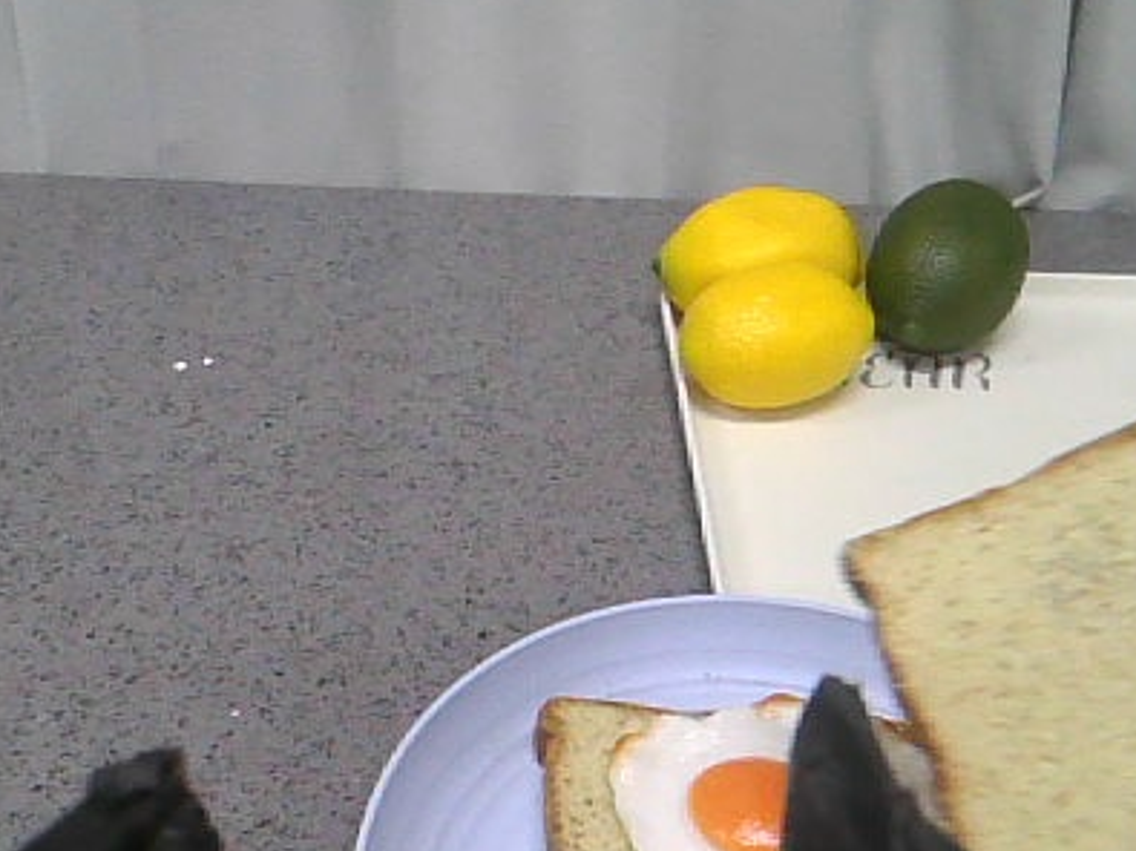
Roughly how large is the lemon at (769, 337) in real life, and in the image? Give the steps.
True size ≈ 7.8 cm
Edges: (679, 355), (871, 317)
Size in pixels = √((871 − 679)² + (355 − 317)²) = 196 px
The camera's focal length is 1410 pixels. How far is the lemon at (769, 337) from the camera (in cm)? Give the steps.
Depth = focal length × true size / size in pixels = 1410 × 7.8 / 196 = 56.1 cm
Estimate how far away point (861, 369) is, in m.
0.61
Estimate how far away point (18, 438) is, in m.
0.55
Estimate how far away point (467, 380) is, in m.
0.60
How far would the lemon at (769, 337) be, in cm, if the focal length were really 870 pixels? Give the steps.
Depth = focal length × true size / size in pixels = 870 × 7.8 / 196 = 34.6 cm
